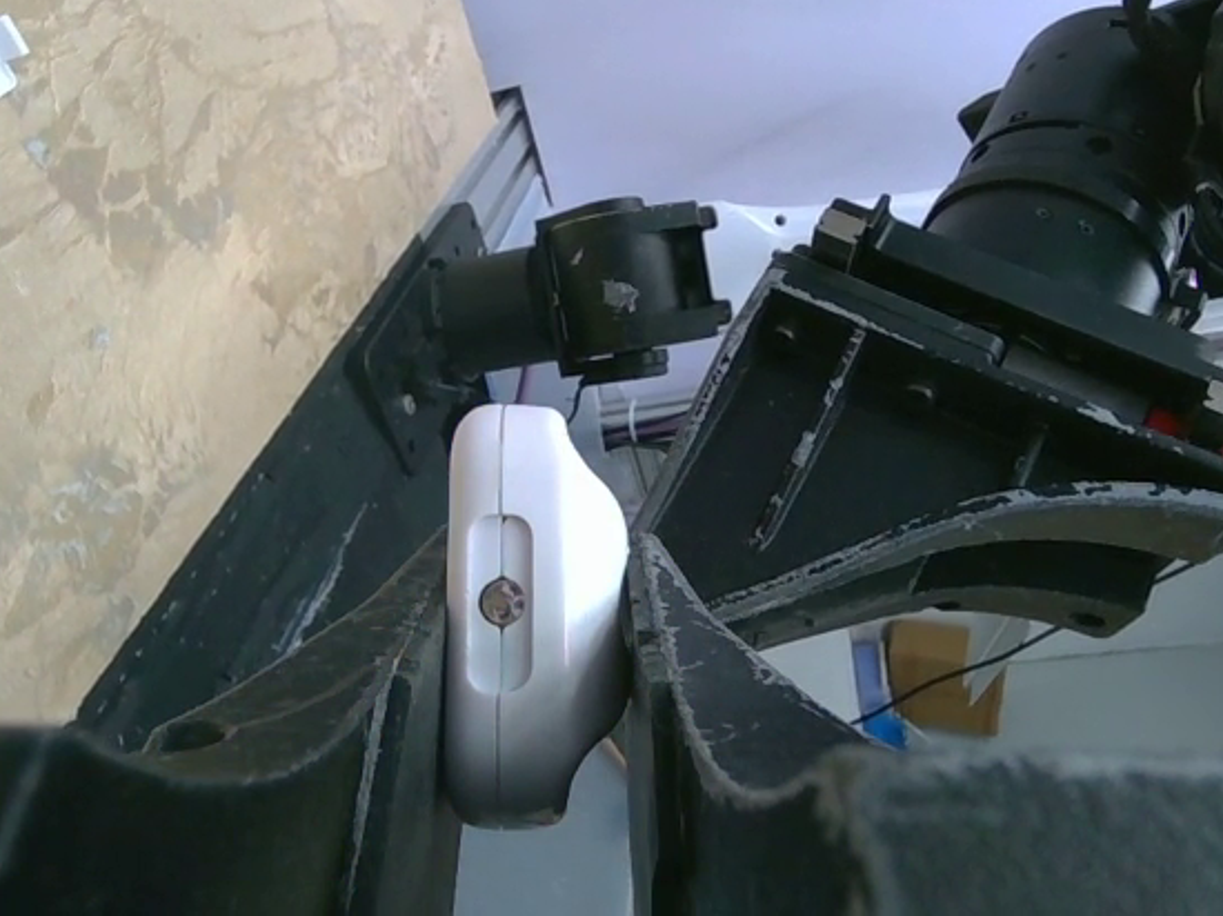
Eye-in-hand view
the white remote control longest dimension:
4.6 cm
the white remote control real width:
1.9 cm
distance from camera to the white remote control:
10.8 cm
